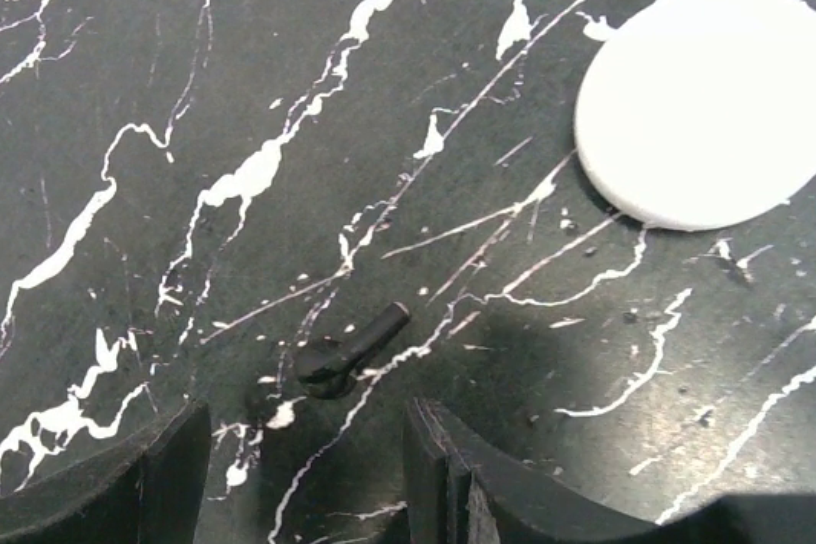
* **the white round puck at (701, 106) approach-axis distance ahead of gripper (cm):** 3
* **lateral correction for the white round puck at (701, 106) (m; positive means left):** -0.08
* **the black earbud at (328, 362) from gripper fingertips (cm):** 2
